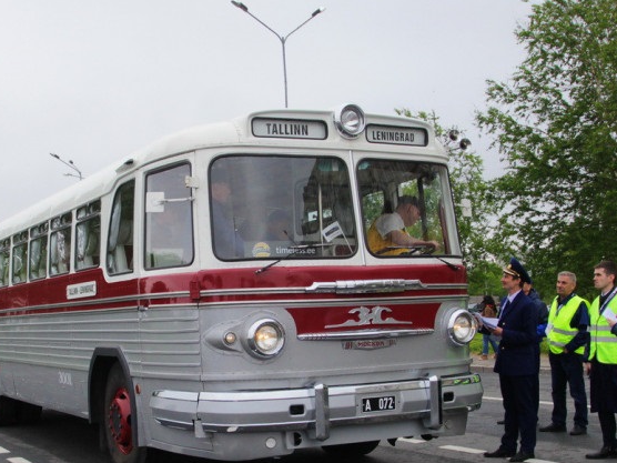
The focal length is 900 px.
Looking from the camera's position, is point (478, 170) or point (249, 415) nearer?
point (249, 415)

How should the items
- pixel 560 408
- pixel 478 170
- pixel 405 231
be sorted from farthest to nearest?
pixel 478 170, pixel 560 408, pixel 405 231

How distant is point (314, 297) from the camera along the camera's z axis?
6706 millimetres

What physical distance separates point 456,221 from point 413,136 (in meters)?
0.84

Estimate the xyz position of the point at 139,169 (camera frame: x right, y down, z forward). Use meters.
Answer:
(-1.44, -0.53, 7.63)

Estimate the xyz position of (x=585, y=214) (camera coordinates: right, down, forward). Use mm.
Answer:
(8663, -515, 28421)

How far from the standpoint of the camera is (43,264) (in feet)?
34.5

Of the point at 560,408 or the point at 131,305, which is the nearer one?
the point at 131,305

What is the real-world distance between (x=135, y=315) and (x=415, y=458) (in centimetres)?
325

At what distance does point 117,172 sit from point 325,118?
2104mm

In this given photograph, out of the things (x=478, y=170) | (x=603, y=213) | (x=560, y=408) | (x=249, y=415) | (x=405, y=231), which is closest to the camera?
(x=249, y=415)

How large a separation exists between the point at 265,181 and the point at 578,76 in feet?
81.2

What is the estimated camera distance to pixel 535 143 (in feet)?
95.4

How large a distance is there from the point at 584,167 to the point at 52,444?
2119 cm

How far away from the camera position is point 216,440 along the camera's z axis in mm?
6469

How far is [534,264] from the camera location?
29.1m

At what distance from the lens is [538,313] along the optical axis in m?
8.68

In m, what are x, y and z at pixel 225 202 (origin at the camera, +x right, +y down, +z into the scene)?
(-0.63, -0.22, 6.82)

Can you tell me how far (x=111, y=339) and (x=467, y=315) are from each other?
3190mm

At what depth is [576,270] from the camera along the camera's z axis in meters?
27.8

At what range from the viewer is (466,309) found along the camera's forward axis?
24.8 ft

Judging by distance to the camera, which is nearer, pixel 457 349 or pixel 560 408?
pixel 457 349

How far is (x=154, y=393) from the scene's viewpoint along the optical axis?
719cm
